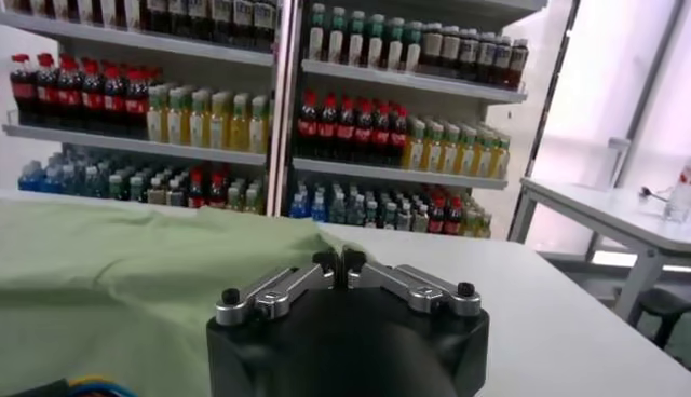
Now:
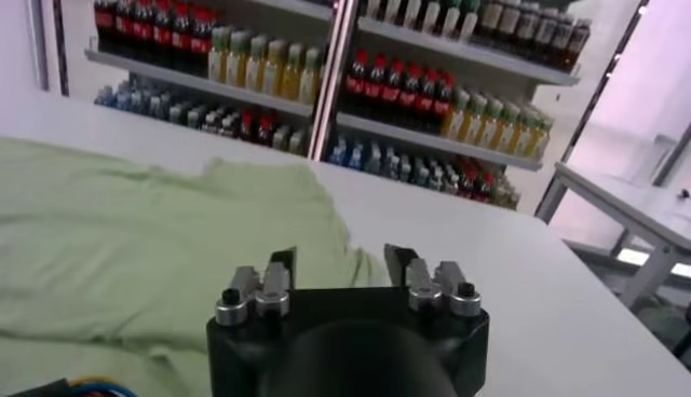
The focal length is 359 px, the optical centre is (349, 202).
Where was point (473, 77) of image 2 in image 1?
[424, 105]
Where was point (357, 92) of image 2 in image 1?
[311, 134]
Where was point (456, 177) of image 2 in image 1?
[424, 207]
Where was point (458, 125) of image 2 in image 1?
[418, 154]
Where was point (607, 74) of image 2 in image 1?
[552, 88]
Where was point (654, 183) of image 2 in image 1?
[615, 185]
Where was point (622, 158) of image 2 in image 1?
[579, 165]
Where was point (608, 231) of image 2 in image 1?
[580, 237]
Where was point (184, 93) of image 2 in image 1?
[125, 158]
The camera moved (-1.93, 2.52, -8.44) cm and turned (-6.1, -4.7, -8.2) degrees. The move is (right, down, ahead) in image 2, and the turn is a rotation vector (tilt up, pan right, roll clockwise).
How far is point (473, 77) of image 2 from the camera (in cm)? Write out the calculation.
Same point in image 1: (424, 105)
Lens distortion: small
Corrected for the turn = (424, 105) rotated by (6.1, 4.7, 8.2) degrees = (475, 75)
Parallax in x = 475 − 473 = 2 px, too small to triangulate
Depth ≈ 166.5 cm
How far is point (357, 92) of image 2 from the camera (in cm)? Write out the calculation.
Same point in image 1: (311, 134)
Lens distortion: small
Corrected for the turn = (311, 134) rotated by (6.1, 4.7, 8.2) degrees = (353, 91)
Parallax in x = 353 − 357 = -4 px, too small to triangulate
Depth ≈ 139.8 cm
